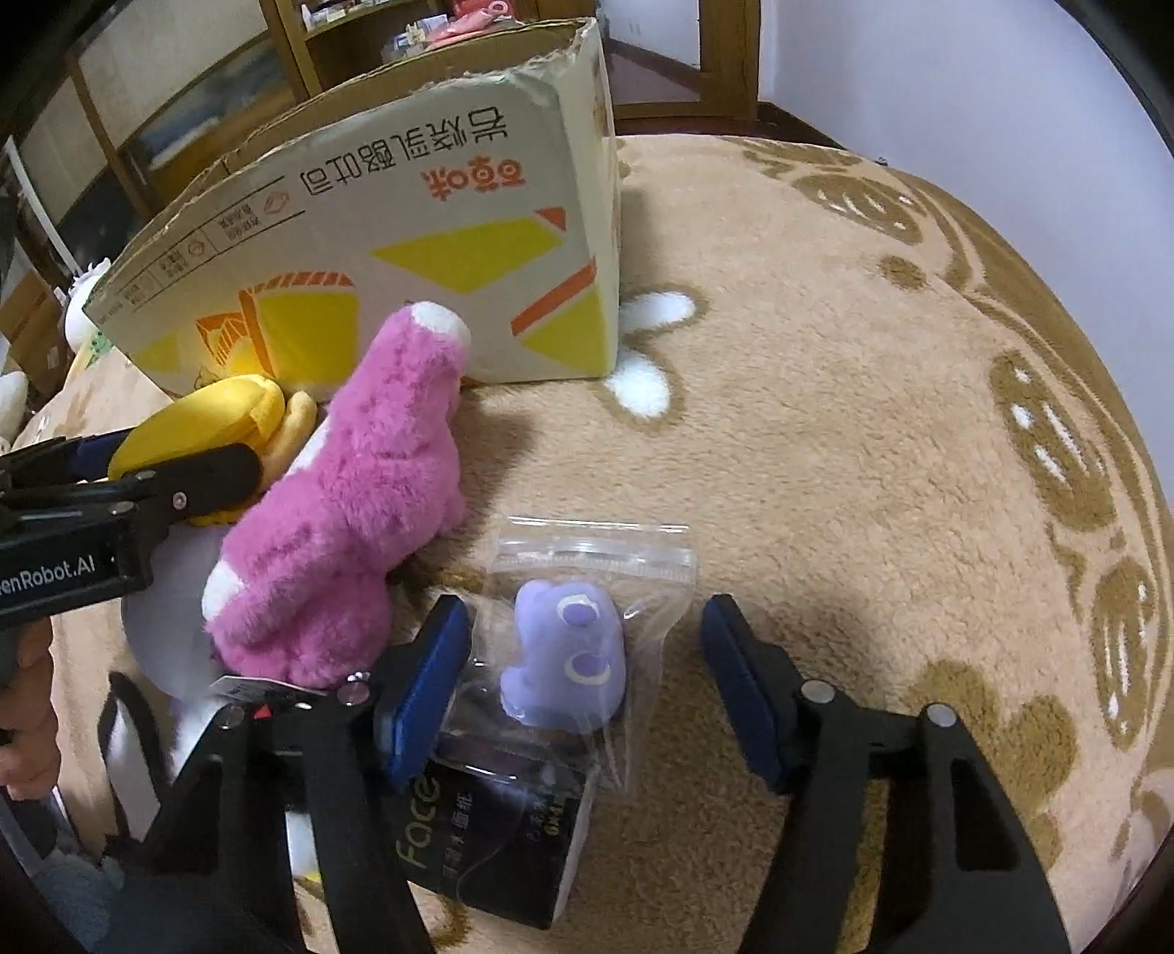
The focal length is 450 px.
Suppose the purple soft toy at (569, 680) is rotated so it points at the pink plush. Does it then point right or left in the camera's view?
left
From the camera's view, which side of the purple soft toy faces away from the pink plush, right or left, so a sideways reach there won't hit the pink plush?
right
